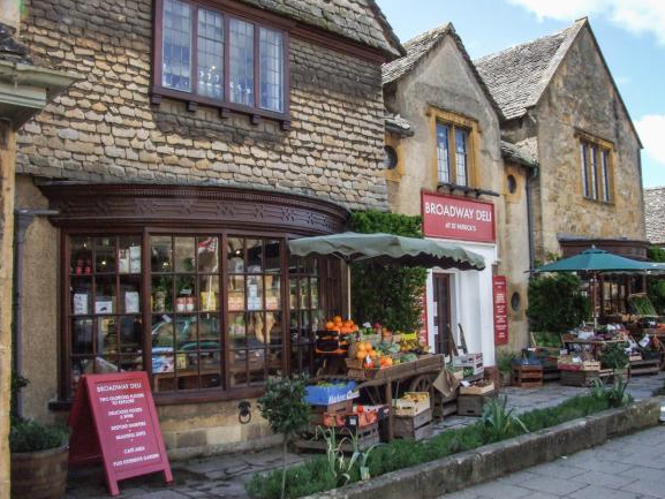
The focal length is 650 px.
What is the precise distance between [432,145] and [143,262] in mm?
6796

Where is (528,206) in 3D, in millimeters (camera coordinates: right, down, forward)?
(4520, -983, 14884)

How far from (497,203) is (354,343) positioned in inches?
286

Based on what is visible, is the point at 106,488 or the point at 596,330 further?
the point at 596,330

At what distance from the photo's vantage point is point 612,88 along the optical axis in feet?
60.2

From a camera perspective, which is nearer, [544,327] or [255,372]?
[255,372]

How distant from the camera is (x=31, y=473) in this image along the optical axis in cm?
556

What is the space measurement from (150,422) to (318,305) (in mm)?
3139

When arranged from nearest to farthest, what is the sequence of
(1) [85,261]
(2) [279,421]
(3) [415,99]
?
(2) [279,421]
(1) [85,261]
(3) [415,99]

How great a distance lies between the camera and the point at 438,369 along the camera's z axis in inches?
361

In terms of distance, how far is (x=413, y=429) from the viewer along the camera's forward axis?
789cm

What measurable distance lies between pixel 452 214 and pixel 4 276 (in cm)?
953

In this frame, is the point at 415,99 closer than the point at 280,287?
No

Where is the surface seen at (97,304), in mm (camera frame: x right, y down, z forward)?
(-2702, 637, 7489)

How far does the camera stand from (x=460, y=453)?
6.50 meters

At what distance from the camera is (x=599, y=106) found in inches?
692

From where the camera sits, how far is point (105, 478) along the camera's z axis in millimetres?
6578

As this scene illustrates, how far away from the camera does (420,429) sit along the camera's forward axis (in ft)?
26.8

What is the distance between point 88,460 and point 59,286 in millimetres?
2017

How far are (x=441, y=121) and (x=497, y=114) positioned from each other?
1953mm

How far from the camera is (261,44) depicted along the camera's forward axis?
30.3 ft

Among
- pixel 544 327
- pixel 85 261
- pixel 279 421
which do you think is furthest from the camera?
pixel 544 327

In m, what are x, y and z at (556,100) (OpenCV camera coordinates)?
(5.52, -3.67, 15.94)
